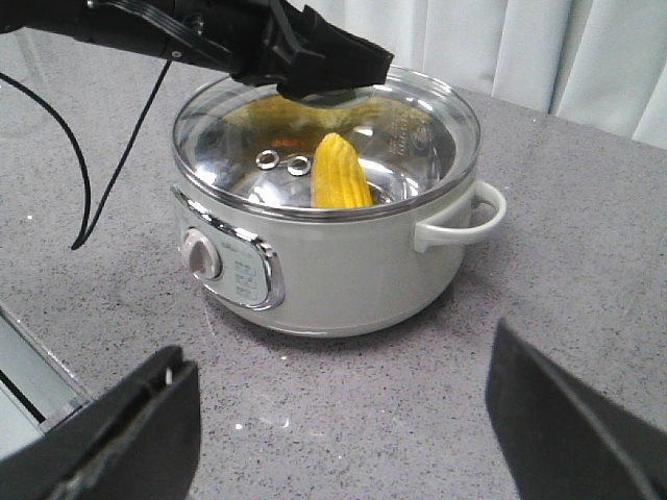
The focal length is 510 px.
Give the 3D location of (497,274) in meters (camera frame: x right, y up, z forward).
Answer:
(0.154, -0.033, 0.473)

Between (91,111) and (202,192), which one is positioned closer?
(202,192)

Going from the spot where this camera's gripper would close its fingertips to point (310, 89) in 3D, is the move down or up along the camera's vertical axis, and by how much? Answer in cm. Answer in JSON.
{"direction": "up", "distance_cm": 13.0}

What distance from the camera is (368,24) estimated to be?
0.825 meters

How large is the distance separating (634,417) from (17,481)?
3.48 inches

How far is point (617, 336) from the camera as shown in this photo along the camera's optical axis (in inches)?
16.43

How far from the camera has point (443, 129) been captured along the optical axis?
0.418 metres

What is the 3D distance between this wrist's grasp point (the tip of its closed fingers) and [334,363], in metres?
0.290

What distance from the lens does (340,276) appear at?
344mm

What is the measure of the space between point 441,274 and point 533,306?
107mm

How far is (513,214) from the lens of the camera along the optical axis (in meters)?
0.542

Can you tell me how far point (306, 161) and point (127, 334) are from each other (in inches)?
8.47

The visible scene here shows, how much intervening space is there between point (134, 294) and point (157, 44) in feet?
0.766

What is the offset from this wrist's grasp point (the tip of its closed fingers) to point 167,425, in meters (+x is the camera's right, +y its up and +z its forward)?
(-0.034, -0.004, -0.019)

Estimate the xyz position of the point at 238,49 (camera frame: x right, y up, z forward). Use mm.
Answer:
(-57, 118, 322)

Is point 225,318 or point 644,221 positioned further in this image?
point 644,221

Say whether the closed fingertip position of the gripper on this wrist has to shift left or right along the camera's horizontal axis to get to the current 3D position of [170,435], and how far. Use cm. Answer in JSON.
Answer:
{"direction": "left", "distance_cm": 3.4}

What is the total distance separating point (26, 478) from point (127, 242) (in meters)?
0.472

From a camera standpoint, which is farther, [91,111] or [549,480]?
[91,111]

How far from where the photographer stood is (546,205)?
551 mm

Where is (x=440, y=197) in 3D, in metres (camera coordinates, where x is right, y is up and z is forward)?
(0.072, 0.027, 0.338)

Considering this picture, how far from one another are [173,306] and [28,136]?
0.388m

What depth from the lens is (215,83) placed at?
446mm

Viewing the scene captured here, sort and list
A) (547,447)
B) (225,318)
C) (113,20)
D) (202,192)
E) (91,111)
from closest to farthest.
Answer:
(547,447), (113,20), (202,192), (225,318), (91,111)

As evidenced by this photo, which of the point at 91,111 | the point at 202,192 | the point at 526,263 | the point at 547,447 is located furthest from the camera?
the point at 91,111

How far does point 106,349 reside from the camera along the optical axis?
411 millimetres

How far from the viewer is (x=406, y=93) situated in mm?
463
